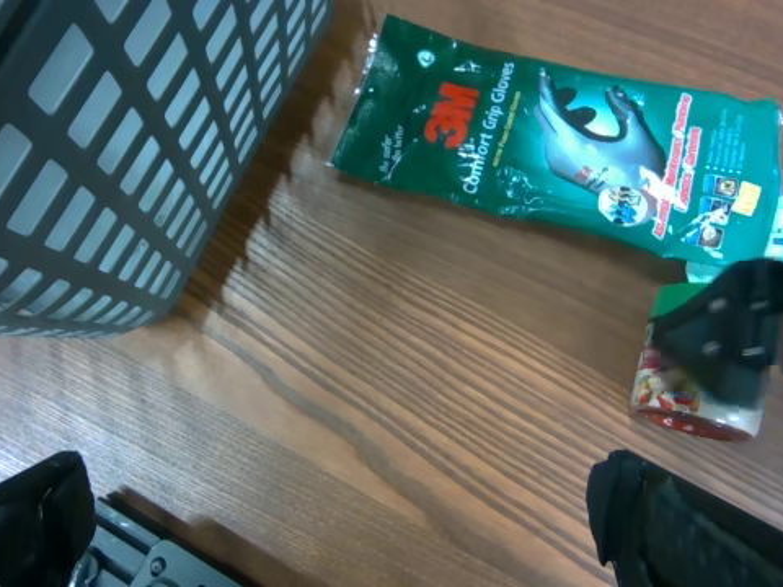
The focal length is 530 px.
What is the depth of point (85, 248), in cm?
22.1
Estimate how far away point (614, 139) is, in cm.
37.4
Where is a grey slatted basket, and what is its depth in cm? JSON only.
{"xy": [26, 230], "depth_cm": 17.9}
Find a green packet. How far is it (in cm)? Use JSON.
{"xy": [632, 160], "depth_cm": 36.6}
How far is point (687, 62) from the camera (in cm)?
41.7
